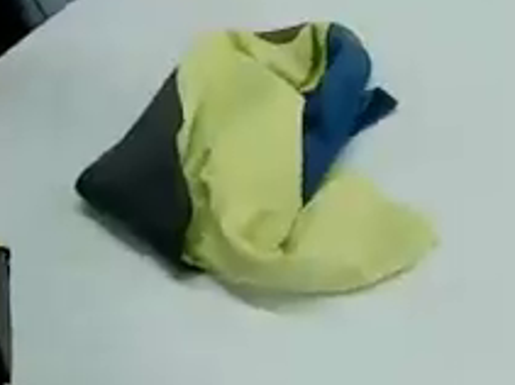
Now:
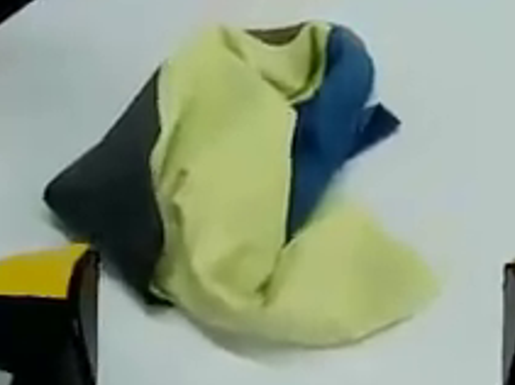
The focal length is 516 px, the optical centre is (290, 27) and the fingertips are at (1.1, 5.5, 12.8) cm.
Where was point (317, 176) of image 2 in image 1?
[325, 150]
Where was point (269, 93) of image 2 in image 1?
[279, 84]
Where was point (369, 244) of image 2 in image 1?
[375, 204]
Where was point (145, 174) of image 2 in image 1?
[172, 156]
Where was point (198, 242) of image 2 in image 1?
[225, 210]
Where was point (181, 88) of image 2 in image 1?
[198, 83]
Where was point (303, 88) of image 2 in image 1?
[308, 79]
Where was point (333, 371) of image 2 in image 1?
[346, 315]
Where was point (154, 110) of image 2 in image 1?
[176, 102]
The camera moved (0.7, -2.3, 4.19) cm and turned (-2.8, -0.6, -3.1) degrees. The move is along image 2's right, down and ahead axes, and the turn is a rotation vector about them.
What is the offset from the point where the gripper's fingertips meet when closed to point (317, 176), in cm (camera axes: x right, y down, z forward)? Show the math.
In image 1: (325, 150)
Lens distortion: small
Corrected for the turn = (325, 150) rotated by (2.8, 0.6, 3.1) degrees = (324, 126)
Disparity in y = 126 - 176 = -50 px
Pixels from centre = 126 - 27 = 99 px
Depth = (focal length * move down - pixels from centre * move ahead) / disparity = (516 * (-2.3) - 99 * 4.19) / (-50) = (-1186.8 - 414.81) / (-50) = -1601.61 / (-50) = 32.0 cm
Right of the camera ~ 1.8 cm
Down from the camera ~ 9.6 cm
From the fingertips = (right, down, depth) - fingertips = (1.8, 9.6, 32.0) - (1.1, 5.5, 12.8) = (0.7, 4.1, 19.2) cm
Is that point where the fingertips would close? no
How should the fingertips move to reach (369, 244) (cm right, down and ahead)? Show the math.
In image 1: (375, 204)
Lens distortion: too large to triangulate
Depth ~ 26.2 cm
Right of the camera ~ 4.3 cm
Down from the camera ~ 11.9 cm
From the fingertips = (right, down, depth) - fingertips = (4.3, 11.9, 26.2) - (1.1, 5.5, 12.8) = (3.2, 6.4, 13.4) cm
Is that point where the fingertips would close? no
